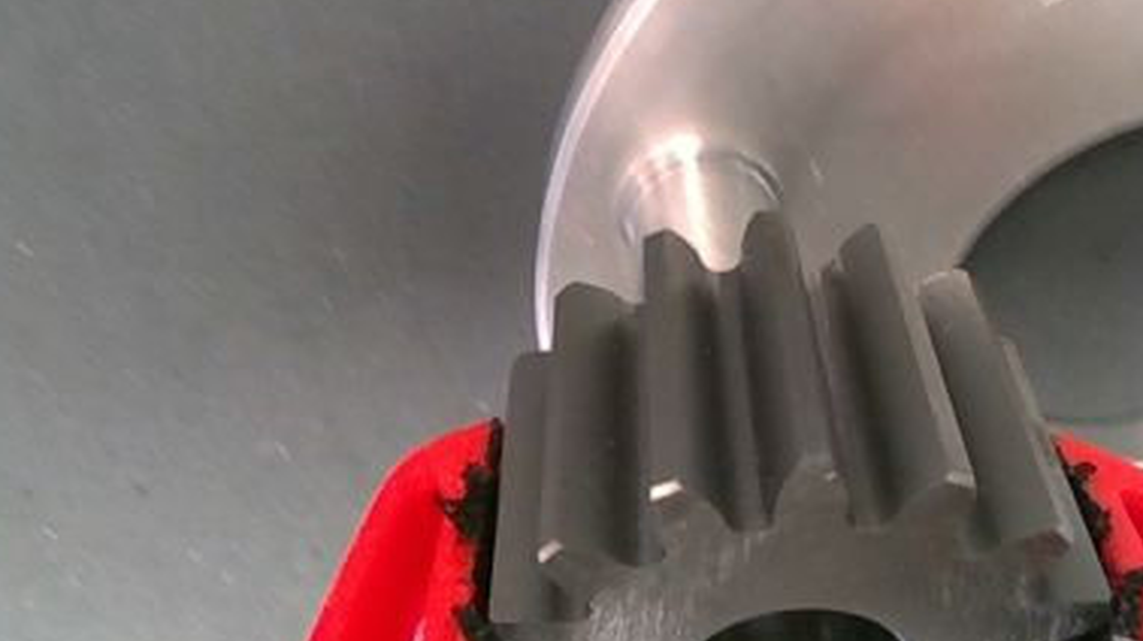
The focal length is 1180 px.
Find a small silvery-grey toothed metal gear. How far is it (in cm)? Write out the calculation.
Location: (796, 560)
Edges: (494, 572), (1062, 472)
Size in the image = √((1062 - 494)² + (572 - 472)²) = 577 px
True size ≈ 3.7 cm
Depth = focal length × true size / size in the image = 1180 × 3.7 / 577 = 7.6 cm
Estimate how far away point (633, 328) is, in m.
0.09
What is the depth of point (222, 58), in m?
0.11
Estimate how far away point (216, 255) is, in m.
0.13
